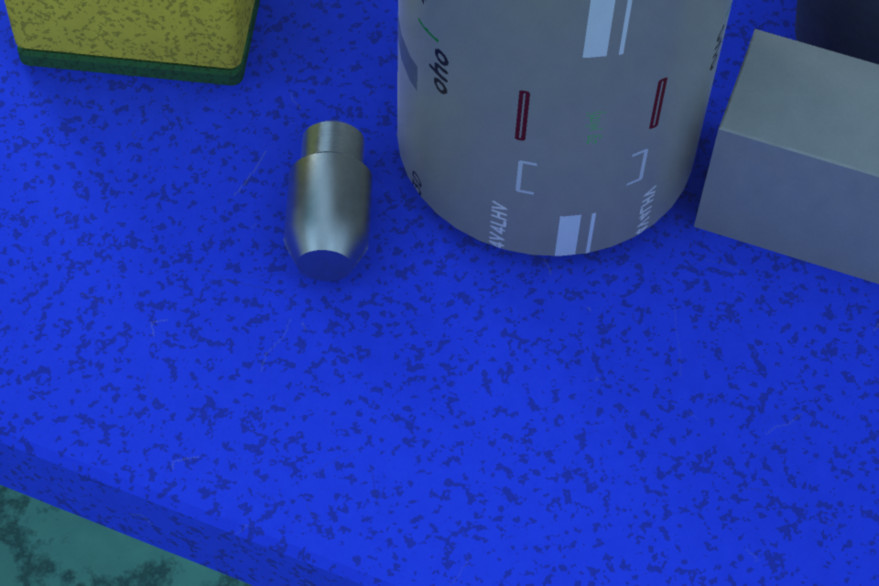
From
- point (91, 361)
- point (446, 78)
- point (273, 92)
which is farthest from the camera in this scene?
point (273, 92)

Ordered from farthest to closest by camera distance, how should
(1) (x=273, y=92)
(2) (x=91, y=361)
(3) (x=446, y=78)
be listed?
1. (1) (x=273, y=92)
2. (2) (x=91, y=361)
3. (3) (x=446, y=78)

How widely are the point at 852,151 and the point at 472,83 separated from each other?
3.60 inches

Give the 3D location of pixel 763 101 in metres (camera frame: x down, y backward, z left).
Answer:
(-0.045, -0.417, -0.076)

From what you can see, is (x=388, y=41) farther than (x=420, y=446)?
Yes

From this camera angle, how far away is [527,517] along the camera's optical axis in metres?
0.401

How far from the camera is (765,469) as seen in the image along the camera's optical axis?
0.410 metres

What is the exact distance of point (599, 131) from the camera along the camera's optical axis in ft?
1.290

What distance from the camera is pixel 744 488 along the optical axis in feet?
1.335

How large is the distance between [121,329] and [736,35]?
0.184 m

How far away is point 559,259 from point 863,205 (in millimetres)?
75

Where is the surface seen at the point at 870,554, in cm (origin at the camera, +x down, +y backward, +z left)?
(5.9, -39.9, -9.7)

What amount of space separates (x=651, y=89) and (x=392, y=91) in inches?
3.96

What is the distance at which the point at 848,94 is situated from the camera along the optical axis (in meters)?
0.419

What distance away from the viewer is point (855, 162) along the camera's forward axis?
16.05 inches

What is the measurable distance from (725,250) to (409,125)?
3.36 inches

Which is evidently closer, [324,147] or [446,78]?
[446,78]

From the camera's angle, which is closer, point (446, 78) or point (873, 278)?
point (446, 78)

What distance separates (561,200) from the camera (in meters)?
0.414

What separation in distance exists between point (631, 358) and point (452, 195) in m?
0.058

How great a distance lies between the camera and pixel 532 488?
1.330 feet

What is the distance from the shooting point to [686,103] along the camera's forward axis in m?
0.403

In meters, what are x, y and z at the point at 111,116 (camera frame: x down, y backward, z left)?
(-0.046, -0.461, 0.085)
